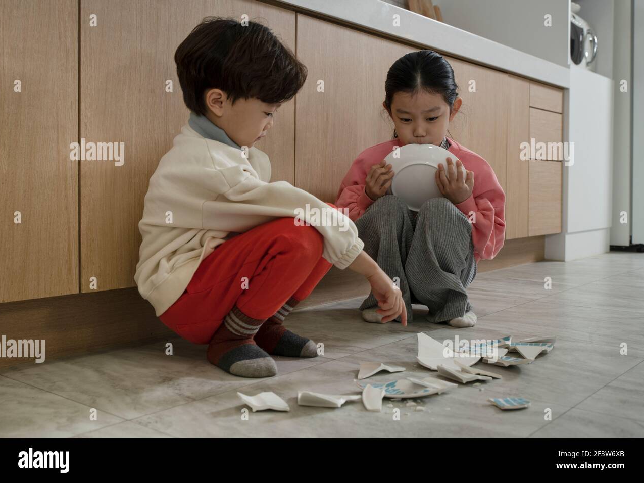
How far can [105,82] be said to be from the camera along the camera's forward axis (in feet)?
3.85

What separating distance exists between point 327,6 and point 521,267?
1.48m

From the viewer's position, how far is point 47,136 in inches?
43.2

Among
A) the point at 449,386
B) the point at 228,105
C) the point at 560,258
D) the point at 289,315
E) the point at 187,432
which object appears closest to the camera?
the point at 187,432

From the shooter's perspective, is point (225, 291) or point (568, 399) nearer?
point (568, 399)

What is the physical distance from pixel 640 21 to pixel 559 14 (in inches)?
28.9

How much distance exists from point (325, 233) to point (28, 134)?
52 cm

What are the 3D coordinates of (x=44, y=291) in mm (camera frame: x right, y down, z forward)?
(-483, 88, 1118)

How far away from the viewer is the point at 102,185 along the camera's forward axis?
119cm

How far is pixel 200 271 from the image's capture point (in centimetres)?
110

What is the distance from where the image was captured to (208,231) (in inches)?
44.3

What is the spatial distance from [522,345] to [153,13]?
3.10ft

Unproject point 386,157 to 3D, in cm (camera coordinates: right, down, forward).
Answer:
(16, -21, 158)

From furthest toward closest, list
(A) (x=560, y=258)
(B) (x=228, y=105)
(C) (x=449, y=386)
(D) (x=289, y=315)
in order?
(A) (x=560, y=258) → (D) (x=289, y=315) → (B) (x=228, y=105) → (C) (x=449, y=386)

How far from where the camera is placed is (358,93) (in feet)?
5.77

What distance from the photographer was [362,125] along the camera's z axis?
70.3 inches

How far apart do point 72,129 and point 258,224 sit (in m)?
0.37

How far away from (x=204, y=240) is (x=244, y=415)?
0.36 metres

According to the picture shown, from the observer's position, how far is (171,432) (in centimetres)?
80

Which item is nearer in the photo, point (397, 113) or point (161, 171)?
point (161, 171)

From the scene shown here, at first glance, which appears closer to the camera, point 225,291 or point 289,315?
point 225,291

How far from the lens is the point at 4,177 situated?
105cm

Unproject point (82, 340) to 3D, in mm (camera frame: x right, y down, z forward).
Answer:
(-458, 190, 1226)
